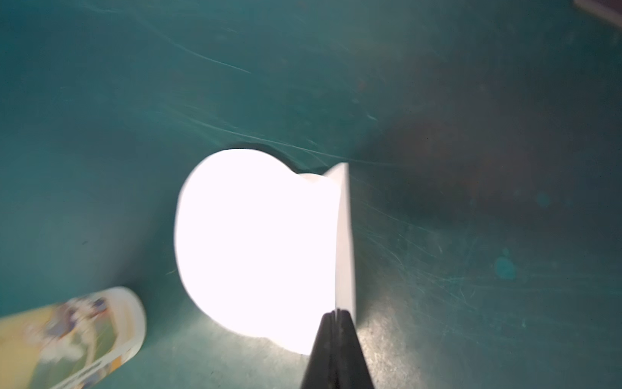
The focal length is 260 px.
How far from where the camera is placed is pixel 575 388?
0.143 metres

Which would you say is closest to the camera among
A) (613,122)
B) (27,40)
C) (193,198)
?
(613,122)

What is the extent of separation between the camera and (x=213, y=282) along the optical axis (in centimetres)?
21.3

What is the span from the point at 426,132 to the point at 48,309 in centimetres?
28.2

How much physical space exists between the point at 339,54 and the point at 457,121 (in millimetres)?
97

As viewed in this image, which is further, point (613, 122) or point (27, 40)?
point (27, 40)

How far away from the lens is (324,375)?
67mm

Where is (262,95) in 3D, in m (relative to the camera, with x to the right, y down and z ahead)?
(-0.038, -0.075, 0.208)

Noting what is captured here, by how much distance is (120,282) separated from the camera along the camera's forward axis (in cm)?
24.6

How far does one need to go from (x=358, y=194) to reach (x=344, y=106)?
0.062 meters

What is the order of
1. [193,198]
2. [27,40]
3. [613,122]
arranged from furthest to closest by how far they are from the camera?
[27,40] > [193,198] > [613,122]

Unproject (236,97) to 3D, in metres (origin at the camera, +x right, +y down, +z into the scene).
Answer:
(-0.061, -0.076, 0.216)

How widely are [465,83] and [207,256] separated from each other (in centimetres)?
22.7

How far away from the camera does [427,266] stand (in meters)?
0.169

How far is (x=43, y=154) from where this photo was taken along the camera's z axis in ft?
0.922

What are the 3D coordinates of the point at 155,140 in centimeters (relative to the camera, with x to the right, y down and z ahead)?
(-13.8, -4.5, 23.9)

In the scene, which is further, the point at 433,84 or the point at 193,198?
the point at 193,198

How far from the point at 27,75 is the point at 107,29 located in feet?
0.367

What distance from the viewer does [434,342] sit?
0.166 m

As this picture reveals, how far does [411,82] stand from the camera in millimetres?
174

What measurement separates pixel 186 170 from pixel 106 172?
90 mm

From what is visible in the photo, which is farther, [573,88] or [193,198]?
[193,198]

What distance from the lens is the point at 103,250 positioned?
0.253m
